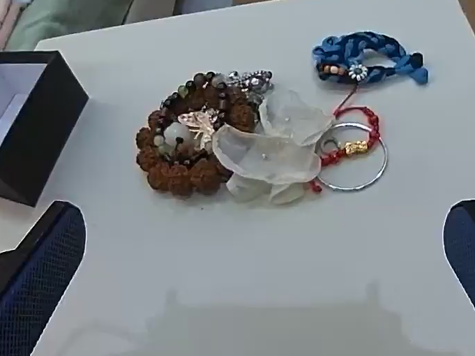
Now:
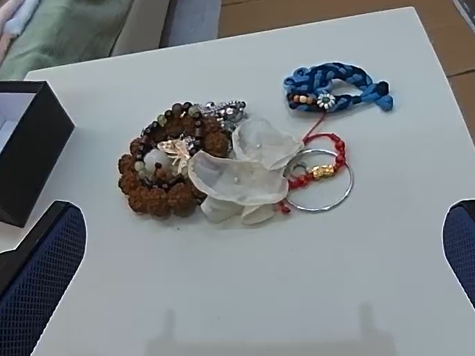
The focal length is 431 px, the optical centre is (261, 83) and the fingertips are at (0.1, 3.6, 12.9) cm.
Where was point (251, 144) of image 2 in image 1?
[279, 118]
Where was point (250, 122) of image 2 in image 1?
[277, 94]
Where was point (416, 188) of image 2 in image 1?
[450, 166]
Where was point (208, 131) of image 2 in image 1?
[233, 103]
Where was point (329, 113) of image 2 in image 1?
[361, 85]
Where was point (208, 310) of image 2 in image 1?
[228, 293]
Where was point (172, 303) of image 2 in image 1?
[190, 284]
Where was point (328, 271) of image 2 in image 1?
[362, 255]
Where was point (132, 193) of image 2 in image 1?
[152, 169]
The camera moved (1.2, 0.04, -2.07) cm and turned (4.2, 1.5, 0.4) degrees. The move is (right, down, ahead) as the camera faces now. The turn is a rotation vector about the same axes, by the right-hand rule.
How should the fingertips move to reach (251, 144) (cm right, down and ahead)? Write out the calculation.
Same point in image 1: (279, 118)
Lens distortion: small
With the camera's turn undone = (279, 118) rotated by (-4.2, -1.5, -0.4) degrees = (268, 150)
Shift in x = 268 - 251 = 17 px
Pixels from centre = 268 - 261 = 7 px
Depth = (focal length × move right - pixels from centre × move ahead) / shift = (431 × 1.2 - 7 × (-2.07)) / 17 = (517.2 - (-14.49)) / 17 = 531.69 / 17 = 31.3 cm
Right of the camera = (x - centre x) × depth / focal length = (251 - 261) × 31.3 / 431 = -0.7 cm
Down from the camera = (y - centre y) × depth / focal length = (144 - 83) × 31.3 / 431 = 4.4 cm
From the fingertips = (right, down, depth) - fingertips = (-0.7, 4.4, 31.3) - (0.1, 3.6, 12.9) = (-0.8, 0.8, 18.4) cm
Between the fingers? no
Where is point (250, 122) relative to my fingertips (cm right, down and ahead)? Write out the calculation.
Same point in image 1: (277, 94)
Lens distortion: small
With the camera's turn undone = (277, 94) rotated by (-4.2, -1.5, -0.4) degrees = (266, 126)
Shift in x = 266 - 250 = 16 px
Pixels from centre = 266 - 261 = 5 px
Depth = (focal length × move right - pixels from centre × move ahead) / shift = (431 × 1.2 - 5 × (-2.07)) / 16 = (517.2 - (-10.35)) / 16 = 527.55 / 16 = 33.0 cm
Right of the camera = (x - centre x) × depth / focal length = (250 - 261) × 33.0 / 431 = -0.8 cm
Down from the camera = (y - centre y) × depth / focal length = (122 - 83) × 33.0 / 431 = 3.0 cm
From the fingertips = (right, down, depth) - fingertips = (-0.8, 3.0, 33.0) - (0.1, 3.6, 12.9) = (-0.9, -0.6, 20.1) cm
Between the fingers? no
